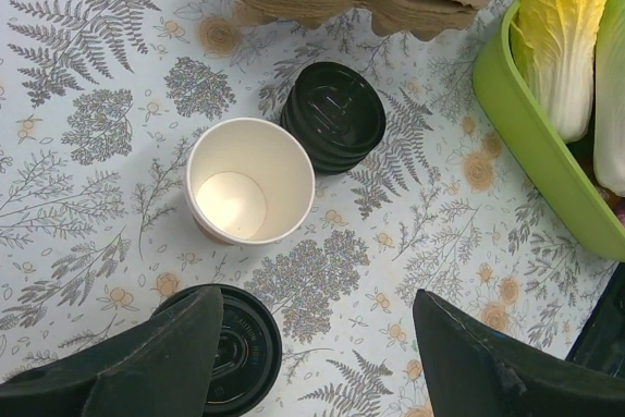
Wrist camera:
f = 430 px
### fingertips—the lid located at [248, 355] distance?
5.5 in

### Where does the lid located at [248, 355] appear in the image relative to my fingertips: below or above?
below

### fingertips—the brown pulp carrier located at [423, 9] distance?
11.3 in

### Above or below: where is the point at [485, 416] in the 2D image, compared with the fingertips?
below

